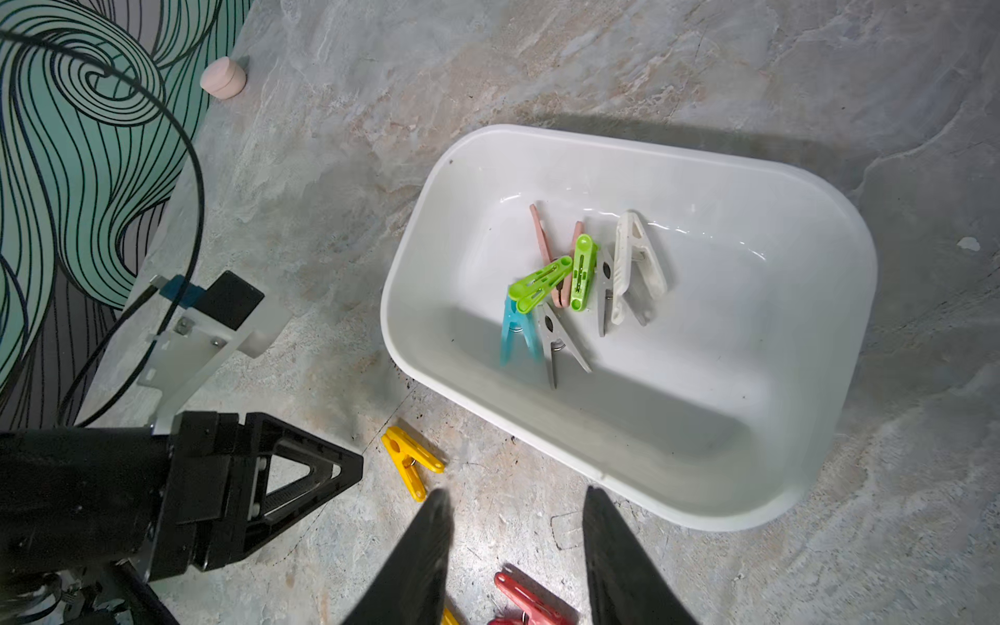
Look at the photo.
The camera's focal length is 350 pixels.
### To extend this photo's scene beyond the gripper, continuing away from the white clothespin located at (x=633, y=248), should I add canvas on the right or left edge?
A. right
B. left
B. left

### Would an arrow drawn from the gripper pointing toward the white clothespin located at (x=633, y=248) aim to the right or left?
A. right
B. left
A. right

